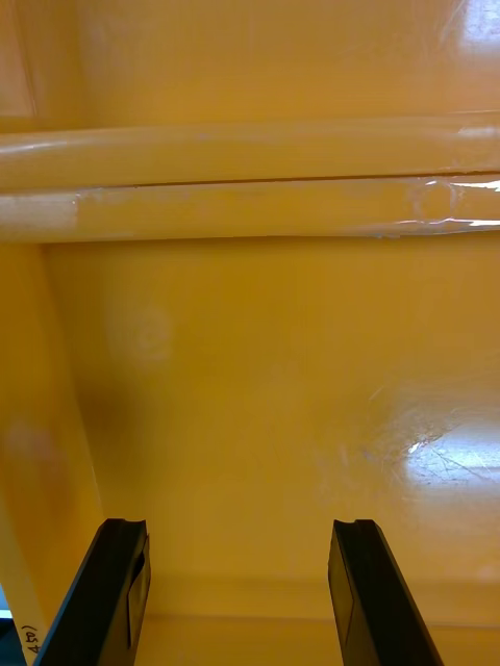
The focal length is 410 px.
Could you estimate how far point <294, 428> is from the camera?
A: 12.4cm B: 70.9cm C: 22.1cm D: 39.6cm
C
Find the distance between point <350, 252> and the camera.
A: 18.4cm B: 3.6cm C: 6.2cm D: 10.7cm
A
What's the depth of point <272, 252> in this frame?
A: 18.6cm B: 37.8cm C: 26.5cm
A
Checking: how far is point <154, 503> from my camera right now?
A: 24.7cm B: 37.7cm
A
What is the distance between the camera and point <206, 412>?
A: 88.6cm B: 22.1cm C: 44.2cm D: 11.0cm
B
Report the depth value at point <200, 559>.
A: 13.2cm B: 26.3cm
B
